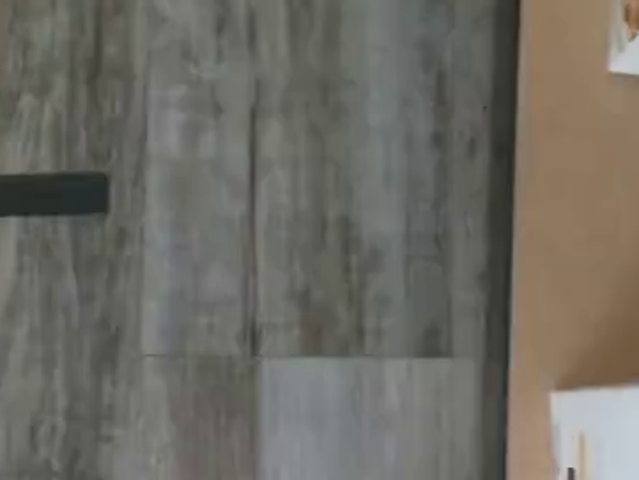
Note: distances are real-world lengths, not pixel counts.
Point (x=195, y=158) and point (x=593, y=179) are 176 mm apart.
The 3D distance between point (x=361, y=140) and point (x=356, y=224) comes to 37 mm.
In this image, the depth of point (x=301, y=278) is roughly 463 mm.
Going straight from point (x=301, y=278) to point (x=45, y=454) covers 134 mm.
Measured from the camera, the farther of point (x=593, y=179) and point (x=489, y=289) is point (x=489, y=289).
From where the picture was taken, point (x=361, y=140) is about 471 mm away.
Relative to the camera, point (x=45, y=454) sits at a depth of 456 mm.
